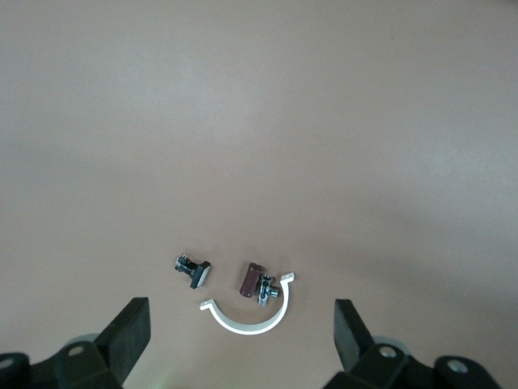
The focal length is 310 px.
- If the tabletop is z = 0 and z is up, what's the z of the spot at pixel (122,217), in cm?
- Approximately 0.0 cm.
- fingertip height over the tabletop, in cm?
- Approximately 43.5 cm.
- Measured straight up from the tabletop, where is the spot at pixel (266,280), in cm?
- Approximately 1.7 cm.
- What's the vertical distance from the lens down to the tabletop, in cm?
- Approximately 58.6 cm.
